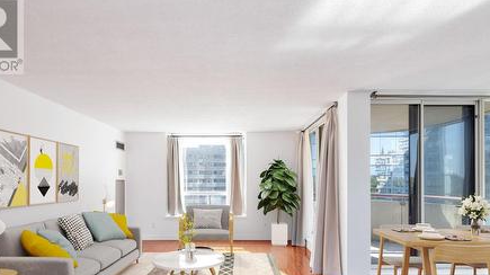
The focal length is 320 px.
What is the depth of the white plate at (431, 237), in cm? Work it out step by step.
Edge pixels: (418, 236), (445, 237)
True span: about 24.4 cm
Apparent span = sqrt((445 - 418)^2 + (237 - 236)^2) = 27 px
Depth = focal length * true span / apparent span = 320 * 24.4 / 27 = 289.2 cm
